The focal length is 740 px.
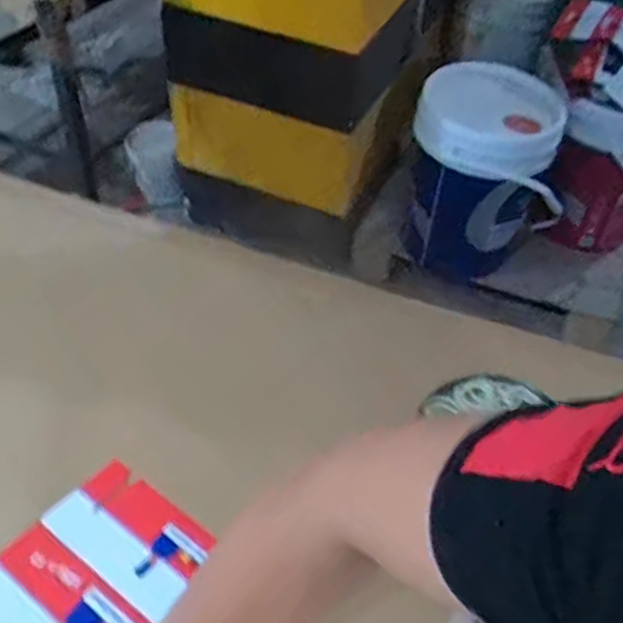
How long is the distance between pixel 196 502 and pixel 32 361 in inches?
9.98

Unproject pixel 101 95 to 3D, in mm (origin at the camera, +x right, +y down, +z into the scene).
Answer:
(-651, -671, 2347)

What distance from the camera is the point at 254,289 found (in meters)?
0.839

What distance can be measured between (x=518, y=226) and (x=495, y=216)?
85mm

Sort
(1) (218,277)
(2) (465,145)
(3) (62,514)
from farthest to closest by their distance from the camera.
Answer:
1. (2) (465,145)
2. (1) (218,277)
3. (3) (62,514)

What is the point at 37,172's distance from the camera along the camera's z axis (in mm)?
1927

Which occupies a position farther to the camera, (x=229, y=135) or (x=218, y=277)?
(x=229, y=135)

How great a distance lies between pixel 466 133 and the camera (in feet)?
4.777

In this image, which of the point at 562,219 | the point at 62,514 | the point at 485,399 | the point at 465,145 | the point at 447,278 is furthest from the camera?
the point at 447,278

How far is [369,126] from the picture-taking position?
63.38 inches

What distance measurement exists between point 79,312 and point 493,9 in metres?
1.421

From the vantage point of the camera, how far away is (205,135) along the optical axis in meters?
1.746

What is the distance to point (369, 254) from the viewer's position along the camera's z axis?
1827 mm

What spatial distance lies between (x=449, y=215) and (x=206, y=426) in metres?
0.960

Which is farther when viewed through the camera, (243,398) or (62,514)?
(243,398)

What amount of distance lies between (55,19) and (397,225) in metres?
0.831

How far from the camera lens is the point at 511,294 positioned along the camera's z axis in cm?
180.0

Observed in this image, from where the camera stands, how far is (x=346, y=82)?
153.8cm

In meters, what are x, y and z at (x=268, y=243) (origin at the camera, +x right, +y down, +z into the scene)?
(-0.108, -0.173, 1.897)

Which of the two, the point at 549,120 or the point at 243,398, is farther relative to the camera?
the point at 549,120

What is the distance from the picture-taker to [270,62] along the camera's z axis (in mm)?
1582

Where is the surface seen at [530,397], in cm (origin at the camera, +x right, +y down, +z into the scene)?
(22.4, 8.8, 74.3)

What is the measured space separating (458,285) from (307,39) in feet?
2.234
